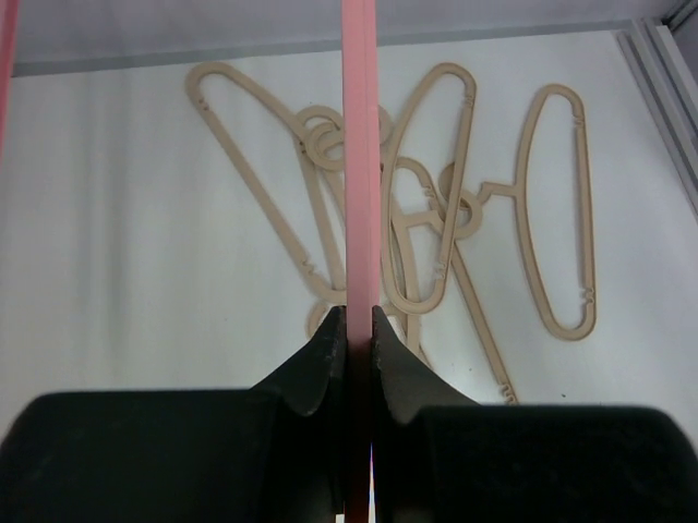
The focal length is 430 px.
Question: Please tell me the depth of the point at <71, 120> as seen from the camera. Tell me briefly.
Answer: Close to 59.6 centimeters.

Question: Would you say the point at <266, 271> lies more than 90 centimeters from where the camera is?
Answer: No

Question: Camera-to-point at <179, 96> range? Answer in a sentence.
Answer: Its depth is about 62.4 centimeters.

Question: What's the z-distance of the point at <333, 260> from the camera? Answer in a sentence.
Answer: I'd say 56.9 centimeters.

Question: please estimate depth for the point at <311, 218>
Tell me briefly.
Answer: About 58.7 centimeters from the camera.

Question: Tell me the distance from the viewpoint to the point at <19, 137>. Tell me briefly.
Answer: 58.0 centimeters from the camera.

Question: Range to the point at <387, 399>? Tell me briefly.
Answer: Estimated at 7.3 centimeters.

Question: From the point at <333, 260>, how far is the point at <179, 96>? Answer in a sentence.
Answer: The distance is about 33.9 centimeters.

